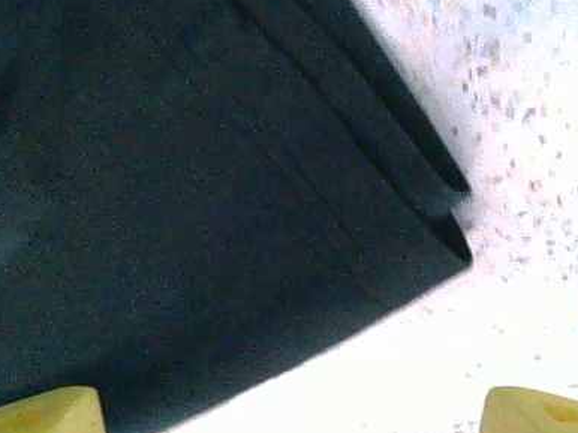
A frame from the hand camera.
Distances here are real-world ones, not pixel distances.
Going straight from the spot at <192, 204> to the spot at <147, 309> covers 0.043 m.
Of the spot at <151, 111> and the spot at <147, 309>, the camera is farther from the spot at <147, 309>.
The spot at <246, 342> sits deeper in the scene than the spot at <487, 134>, by 0.039 m.
